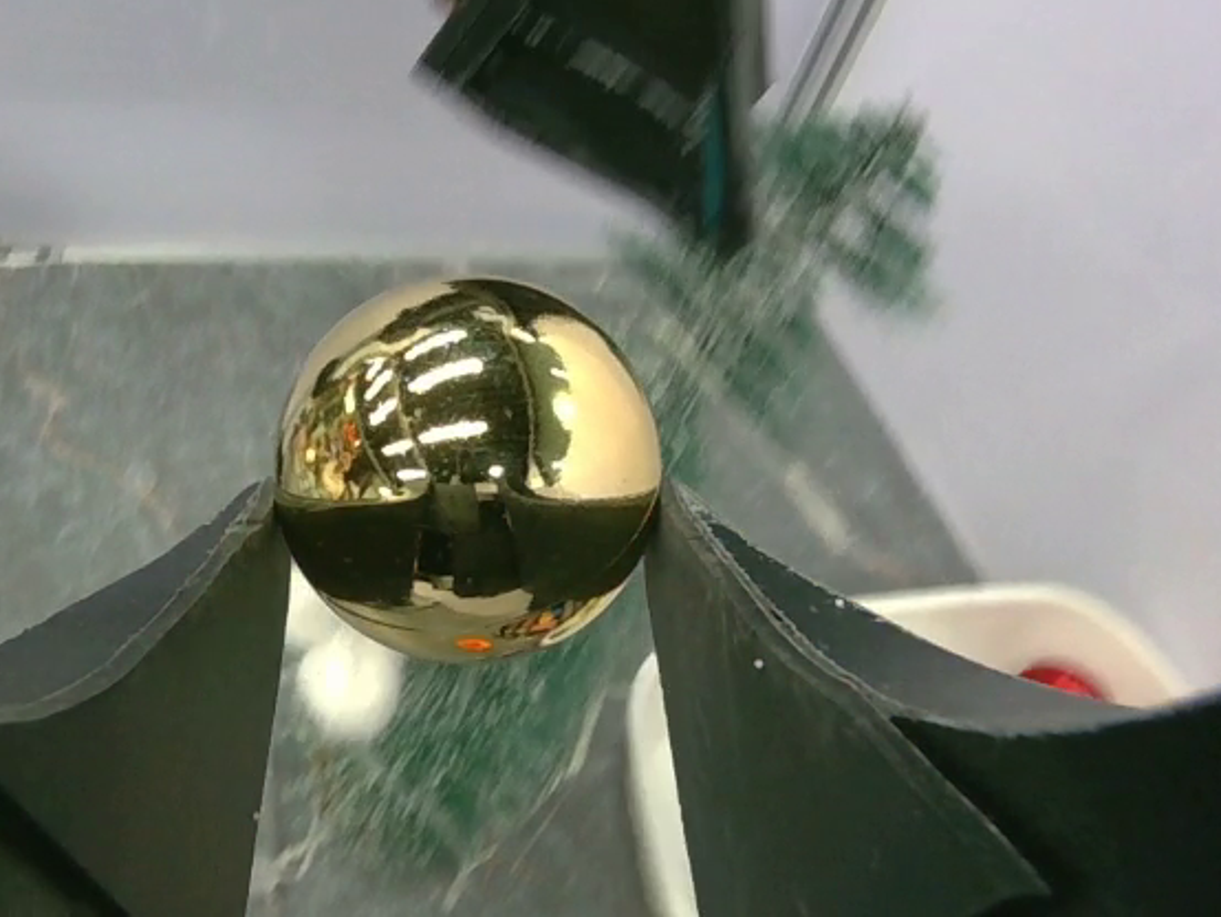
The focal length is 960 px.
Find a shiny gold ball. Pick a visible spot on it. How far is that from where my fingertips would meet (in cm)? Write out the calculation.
Where the fingertips would meet: at (473, 501), depth ≈ 14.9 cm
Shiny gold ball: at (468, 448), depth ≈ 12.3 cm
Forward = object depth − fingertip depth = 12.3 − 14.9 = -2.6 cm
Right of the fingertips ≈ 0.0 cm
Down from the fingertips ≈ -1.0 cm
Distance = √(forward² + right² + down²) = √((-2.6)² + 0.0² + (-1.0)²) = 2.8 cm
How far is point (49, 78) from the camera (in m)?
0.698
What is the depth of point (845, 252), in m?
0.266
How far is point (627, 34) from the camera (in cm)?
19.0
